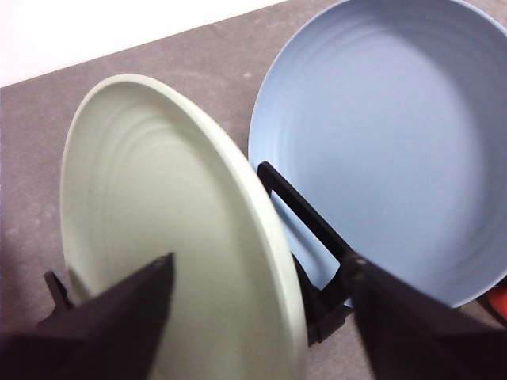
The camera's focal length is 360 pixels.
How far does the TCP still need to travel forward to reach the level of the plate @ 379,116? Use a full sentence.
Along the gripper's pointing direction, the plate @ 379,116 lies ahead of the fingertips by 12.7 centimetres.
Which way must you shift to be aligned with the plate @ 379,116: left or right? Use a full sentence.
Relative to the gripper, the plate @ 379,116 is on the right.
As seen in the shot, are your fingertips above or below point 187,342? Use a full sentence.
The fingertips appear above point 187,342 in the shot.
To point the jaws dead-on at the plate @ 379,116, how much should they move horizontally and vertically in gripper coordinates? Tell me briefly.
The gripper should go 8.0 centimetres right and 3.4 centimetres up.
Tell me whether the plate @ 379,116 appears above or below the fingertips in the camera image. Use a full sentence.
In the camera image, the plate @ 379,116 is above the fingertips.
